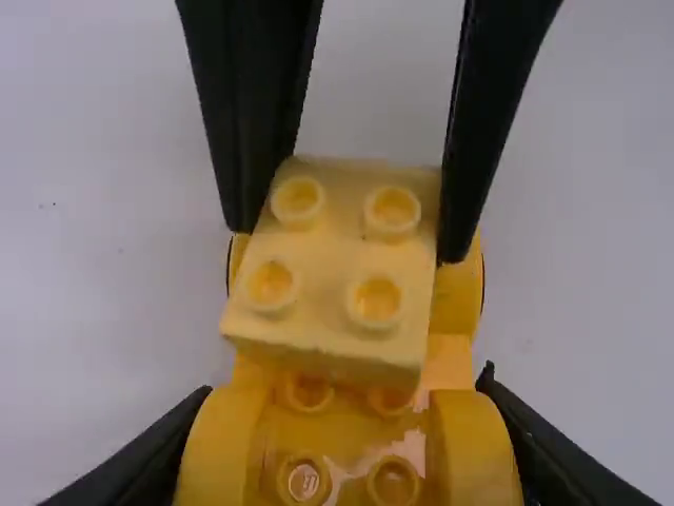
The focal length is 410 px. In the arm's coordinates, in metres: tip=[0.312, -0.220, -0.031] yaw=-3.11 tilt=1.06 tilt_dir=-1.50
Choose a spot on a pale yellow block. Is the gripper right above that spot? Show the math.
Pale yellow block: pixel (308, 332)
Where the gripper would land: (348, 406)
Gap right in the image ≈ -0.005 m
Gap up in the image ≈ 0.004 m
Image right, in the arm's axes = (cos(yaw), sin(yaw)) = (cos(-3.11), sin(-3.11)) = (-1.000, -0.032)
Image up, in the arm's axes = (-sin(yaw), cos(yaw)) = (0.032, -1.000)
Move = gap right × image right + gap up × image up = -0.005 × (-1.000, -0.032) + 0.004 × (0.032, -1.000) = (0.005, -0.004) m
Target = tip + move = (0.312, -0.220) + (0.005, -0.004) = (0.317, -0.224) m
Distance to move = √(0.005² + (-0.004)²) = 0.006 m
Lined up (within 0.02 m)? 0.006 < 0.02, so yes
